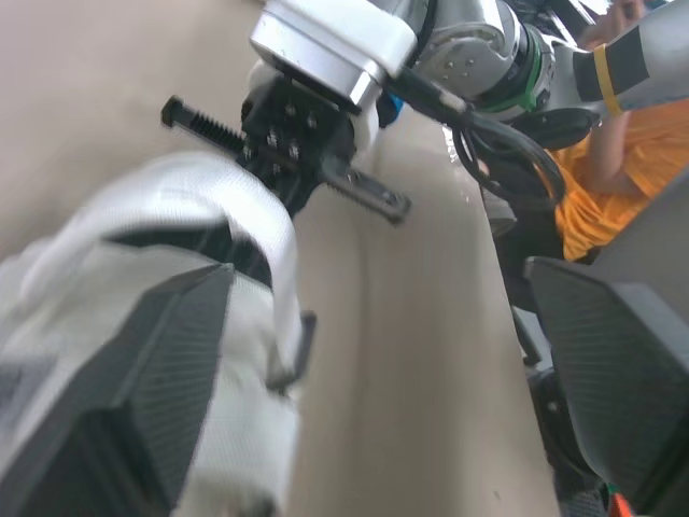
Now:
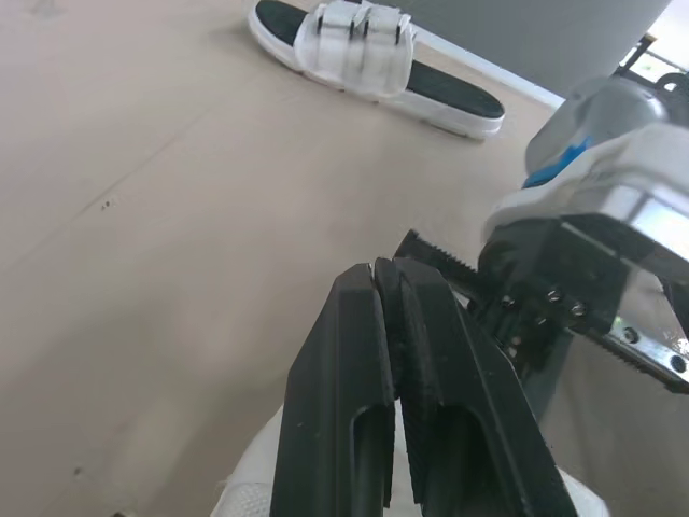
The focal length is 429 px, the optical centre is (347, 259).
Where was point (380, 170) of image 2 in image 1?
[191, 48]
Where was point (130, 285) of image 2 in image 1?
out of view
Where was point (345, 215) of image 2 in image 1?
[141, 94]
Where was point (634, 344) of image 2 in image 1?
[357, 184]
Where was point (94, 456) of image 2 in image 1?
out of view
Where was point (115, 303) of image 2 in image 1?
out of view
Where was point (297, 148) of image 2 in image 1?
[88, 21]
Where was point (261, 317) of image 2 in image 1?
[26, 192]
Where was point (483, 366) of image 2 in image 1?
on the gripper
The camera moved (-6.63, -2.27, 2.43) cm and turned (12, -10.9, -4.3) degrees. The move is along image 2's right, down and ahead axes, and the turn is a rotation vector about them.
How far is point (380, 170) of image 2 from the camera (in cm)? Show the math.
Match in image 1: (191, 48)
Lens distortion: small
Corrected for the turn = (191, 48) rotated by (-12, 10.9, 4.3) degrees = (298, 150)
Disparity in x = 298 − 380 = -82 px
Pixels from centre = 298 − 347 = -49 px
Depth = (focal length × move right − pixels from centre × move ahead) ÷ disparity = (429 × (-6.63) − (-49) × 2.43) ÷ (-82) = (-2844.27 − (-119.07)) ÷ (-82) = -2725.2 ÷ (-82) = 33.2 cm
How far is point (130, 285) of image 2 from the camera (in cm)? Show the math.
Match in image 1: out of view, so can't triangulate
Depth ≈ 18.2 cm
